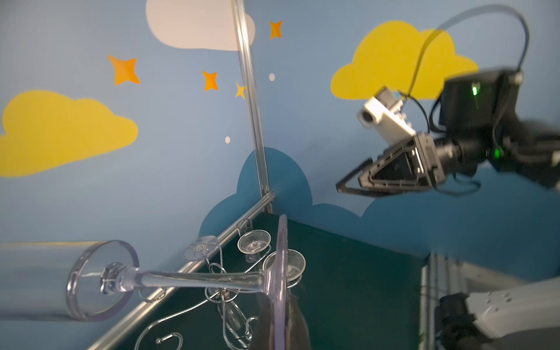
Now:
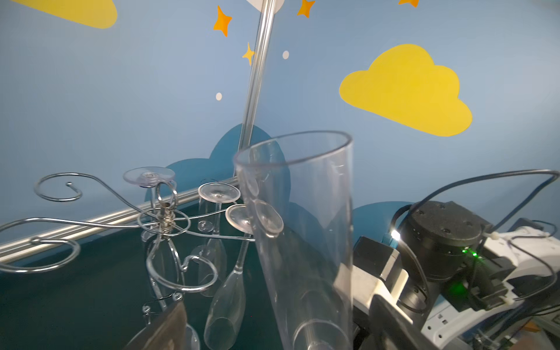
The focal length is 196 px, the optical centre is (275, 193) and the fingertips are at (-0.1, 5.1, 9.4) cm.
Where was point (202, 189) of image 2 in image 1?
[240, 241]
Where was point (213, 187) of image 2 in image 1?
[248, 236]
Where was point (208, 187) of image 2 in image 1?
[245, 238]
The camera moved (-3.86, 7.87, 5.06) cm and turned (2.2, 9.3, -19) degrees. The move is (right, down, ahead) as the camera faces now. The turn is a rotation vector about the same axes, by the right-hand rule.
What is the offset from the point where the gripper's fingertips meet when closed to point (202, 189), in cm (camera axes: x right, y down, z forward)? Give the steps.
Match in image 1: (240, 241)
Lens distortion: small, but non-square pixels can throw off triangulation
Estimated depth ~ 31.6 cm
Right of the camera = (x - centre x) * depth / focal length = (202 - 275) * 31.6 / 196 = -11.8 cm
Down from the camera = (y - centre y) * depth / focal length = (189 - 193) * 31.6 / 196 = -0.6 cm
Offset = (right, down, depth) - fingertips = (-11.8, -0.6, 31.6) - (-0.1, 5.1, 9.4) = (-11.7, -5.7, 22.2) cm
Would closing now pinch that exact spot? no
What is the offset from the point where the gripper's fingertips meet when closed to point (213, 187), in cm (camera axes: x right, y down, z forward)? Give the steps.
Match in image 1: (248, 236)
Lens distortion: small, but non-square pixels can throw off triangulation
Estimated depth ~ 33.3 cm
Right of the camera ~ -10.7 cm
Down from the camera ~ -1.0 cm
Offset = (right, down, depth) - fingertips = (-10.7, -1.0, 33.3) - (-0.1, 5.1, 9.4) = (-10.6, -6.1, 23.9) cm
Would closing now pinch that exact spot? no
